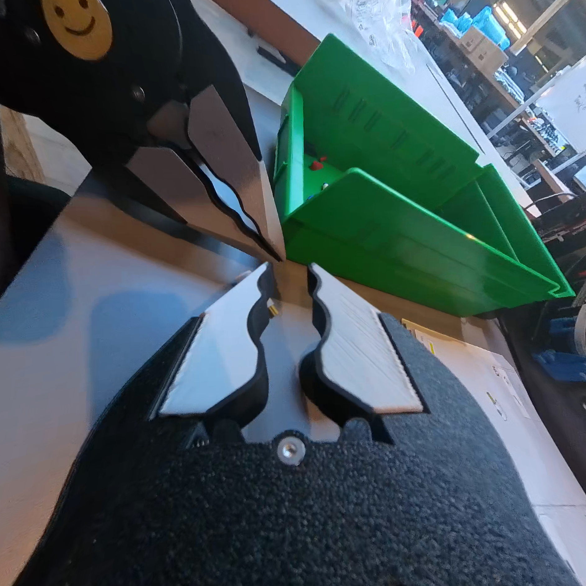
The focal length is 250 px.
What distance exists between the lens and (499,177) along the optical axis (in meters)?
0.332

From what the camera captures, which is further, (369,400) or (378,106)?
(378,106)

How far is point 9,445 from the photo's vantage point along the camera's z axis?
0.336 ft

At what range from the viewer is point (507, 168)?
0.632 meters

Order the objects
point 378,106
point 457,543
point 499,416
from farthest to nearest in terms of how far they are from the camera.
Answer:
point 378,106 → point 499,416 → point 457,543

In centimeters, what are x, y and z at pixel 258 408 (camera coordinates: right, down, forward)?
(-1.0, 3.4, 7.4)

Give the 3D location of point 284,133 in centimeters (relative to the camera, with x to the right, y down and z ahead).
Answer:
(-0.8, -15.2, 23.6)

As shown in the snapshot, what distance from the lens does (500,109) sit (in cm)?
239.1

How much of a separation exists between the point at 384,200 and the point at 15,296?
20.3 cm

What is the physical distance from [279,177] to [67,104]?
0.437 ft

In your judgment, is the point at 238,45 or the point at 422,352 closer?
the point at 422,352

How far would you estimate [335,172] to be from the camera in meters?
0.330

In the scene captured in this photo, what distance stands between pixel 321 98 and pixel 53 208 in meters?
0.333

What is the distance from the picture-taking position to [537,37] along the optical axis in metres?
3.996

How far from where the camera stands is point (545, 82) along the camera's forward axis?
11.660 ft

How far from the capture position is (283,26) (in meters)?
0.283

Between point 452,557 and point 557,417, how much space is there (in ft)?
1.289

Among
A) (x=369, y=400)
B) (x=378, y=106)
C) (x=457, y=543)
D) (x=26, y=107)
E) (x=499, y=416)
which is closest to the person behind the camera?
(x=457, y=543)

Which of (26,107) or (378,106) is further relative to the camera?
(378,106)

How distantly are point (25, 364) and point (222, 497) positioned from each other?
13.1 centimetres

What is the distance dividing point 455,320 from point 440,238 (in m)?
0.185

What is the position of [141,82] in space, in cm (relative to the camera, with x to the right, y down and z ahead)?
(-7.1, -9.8, 11.5)

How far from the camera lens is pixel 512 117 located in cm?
205.3
